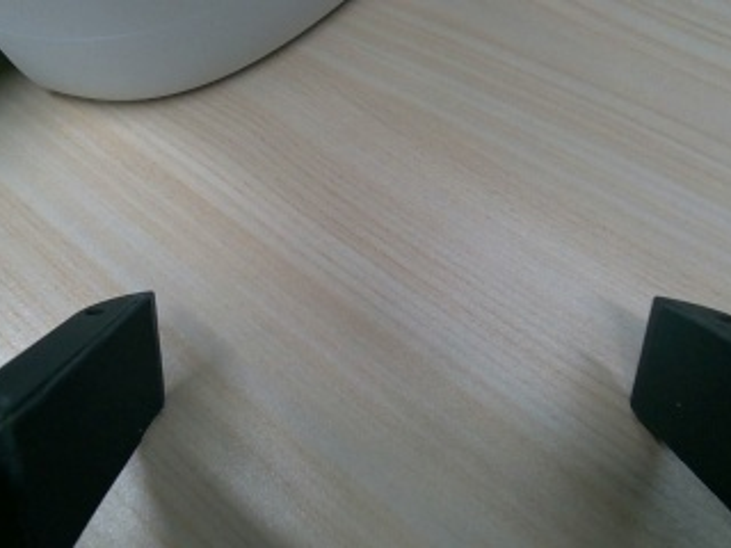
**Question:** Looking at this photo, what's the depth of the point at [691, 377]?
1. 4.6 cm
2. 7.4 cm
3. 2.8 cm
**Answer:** 2. 7.4 cm

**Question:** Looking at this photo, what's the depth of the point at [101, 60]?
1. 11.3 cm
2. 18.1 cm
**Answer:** 1. 11.3 cm

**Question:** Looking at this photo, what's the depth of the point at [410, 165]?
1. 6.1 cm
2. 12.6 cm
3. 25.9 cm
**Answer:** 2. 12.6 cm

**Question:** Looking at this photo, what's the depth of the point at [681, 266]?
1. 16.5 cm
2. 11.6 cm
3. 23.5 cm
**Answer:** 2. 11.6 cm

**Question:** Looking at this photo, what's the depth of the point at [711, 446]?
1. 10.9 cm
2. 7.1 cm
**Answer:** 2. 7.1 cm

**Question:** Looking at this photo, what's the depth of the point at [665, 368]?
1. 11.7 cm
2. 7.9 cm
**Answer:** 2. 7.9 cm

